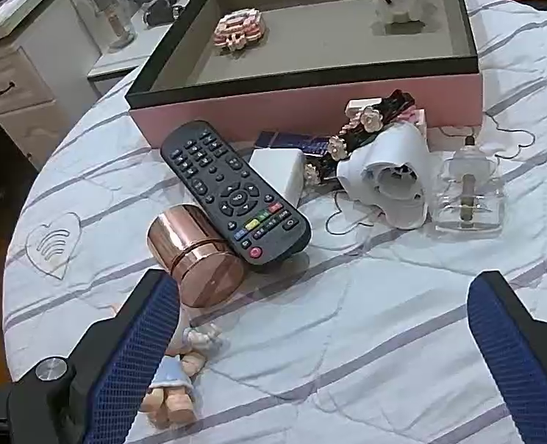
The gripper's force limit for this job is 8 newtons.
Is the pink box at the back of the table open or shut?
Open
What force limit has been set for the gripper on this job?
8 newtons
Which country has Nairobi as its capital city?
Kenya
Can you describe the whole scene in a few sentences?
A table with a white, grey-striped cover holds a mix of small household items, including a dark remote control, a shiny copper-coloured cylinder, a white plastic object and a small doll-like figure. Behind them sits a pink box with a dark rim and a few things inside. Two blue ribbed gripper fingers reach in from the left and right edges.
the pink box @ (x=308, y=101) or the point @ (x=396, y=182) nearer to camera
point @ (x=396, y=182)
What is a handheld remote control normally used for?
It is used to operate a device such as a television from a distance.
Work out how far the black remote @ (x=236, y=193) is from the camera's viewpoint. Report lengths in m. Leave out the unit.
0.290
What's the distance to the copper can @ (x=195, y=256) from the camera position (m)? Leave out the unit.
0.261
